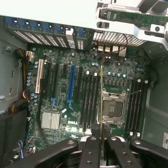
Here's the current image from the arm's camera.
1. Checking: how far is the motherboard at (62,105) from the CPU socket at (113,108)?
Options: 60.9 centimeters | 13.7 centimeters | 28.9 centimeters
13.7 centimeters
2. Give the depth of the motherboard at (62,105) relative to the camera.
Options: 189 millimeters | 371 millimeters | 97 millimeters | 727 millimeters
371 millimeters
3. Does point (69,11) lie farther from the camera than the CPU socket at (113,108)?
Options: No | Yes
No
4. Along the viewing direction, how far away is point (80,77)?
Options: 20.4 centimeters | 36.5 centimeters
36.5 centimeters
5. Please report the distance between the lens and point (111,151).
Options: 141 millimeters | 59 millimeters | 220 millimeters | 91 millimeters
91 millimeters
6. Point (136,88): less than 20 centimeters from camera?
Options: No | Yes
No
